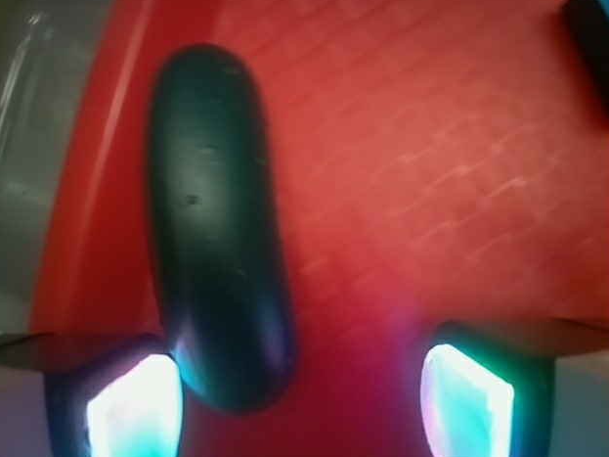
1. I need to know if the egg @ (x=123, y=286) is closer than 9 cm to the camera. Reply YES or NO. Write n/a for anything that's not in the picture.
n/a
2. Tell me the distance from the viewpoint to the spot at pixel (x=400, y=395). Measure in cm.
Approx. 8.5 cm
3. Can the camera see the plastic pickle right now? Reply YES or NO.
YES
